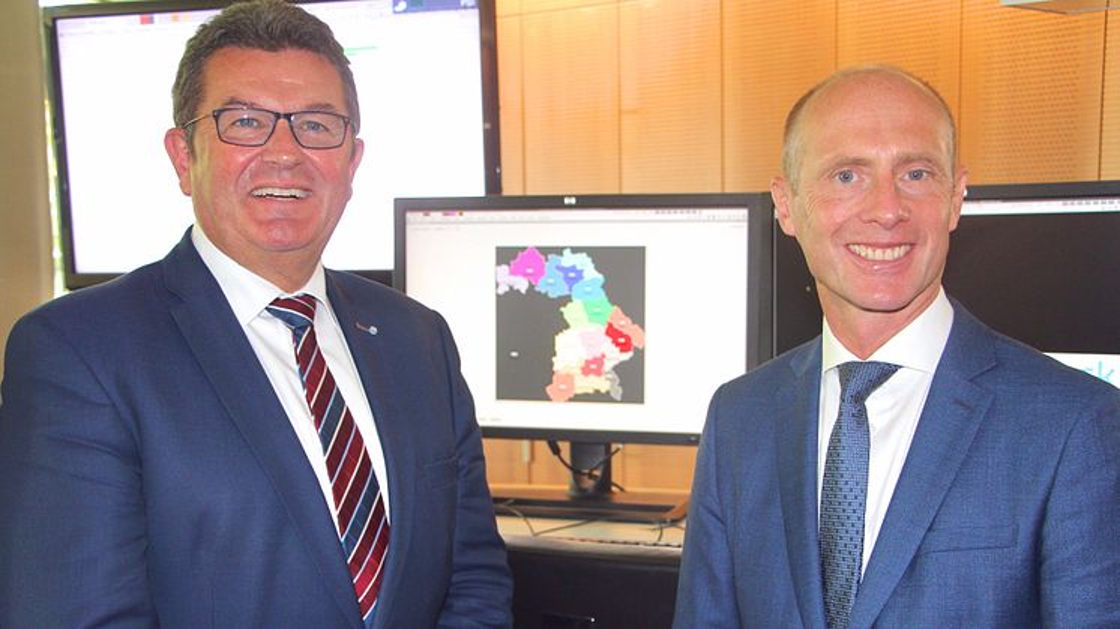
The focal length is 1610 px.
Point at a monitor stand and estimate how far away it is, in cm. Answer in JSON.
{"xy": [590, 494], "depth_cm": 212.4}
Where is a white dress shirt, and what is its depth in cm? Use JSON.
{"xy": [284, 356], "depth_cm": 163.3}
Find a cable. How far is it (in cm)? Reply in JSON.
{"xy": [589, 470], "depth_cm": 213.5}
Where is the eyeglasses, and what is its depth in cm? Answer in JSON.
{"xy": [266, 125], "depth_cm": 161.8}
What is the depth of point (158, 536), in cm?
153.0
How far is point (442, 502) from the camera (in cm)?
168.9
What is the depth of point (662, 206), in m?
2.040
